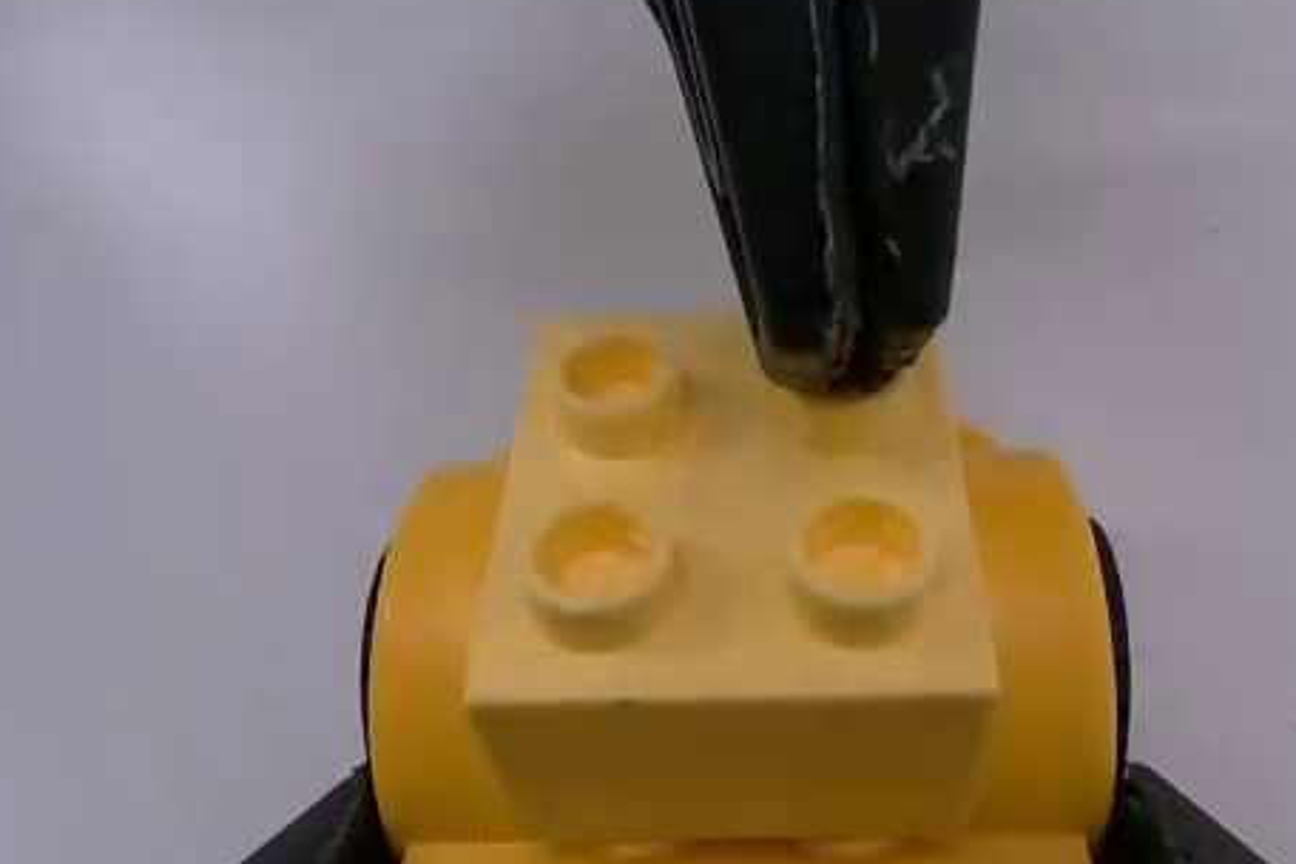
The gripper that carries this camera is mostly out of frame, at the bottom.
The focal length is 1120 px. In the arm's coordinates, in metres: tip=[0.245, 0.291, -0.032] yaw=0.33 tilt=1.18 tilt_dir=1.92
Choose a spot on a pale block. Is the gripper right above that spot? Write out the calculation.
Pale block: pixel (734, 729)
Where the gripper would land: (753, 836)
Offset right in the picture ≈ 0.001 m
Offset up in the picture ≈ -0.006 m, after correcting for the viewing angle (in raw pixels, the point is above the landing spot)
Picture right, in the arm's axes = (cos(yaw), sin(yaw)) = (cos(0.33), sin(0.33)) = (0.946, 0.324)
Picture up, in the arm's axes = (-sin(yaw), cos(yaw)) = (-0.324, 0.946)
Move = offset right × picture right + offset up × picture up = 0.001 × (0.946, 0.324) + (-0.006) × (-0.324, 0.946) = (0.003, -0.005) m
New position = tip + move = (0.245, 0.291) + (0.003, -0.005) = (0.248, 0.286) m
Length of the move = √(0.003² + (-0.005)²) = 0.006 m
Lined up (within 0.02 m)? 0.006 < 0.02, so yes
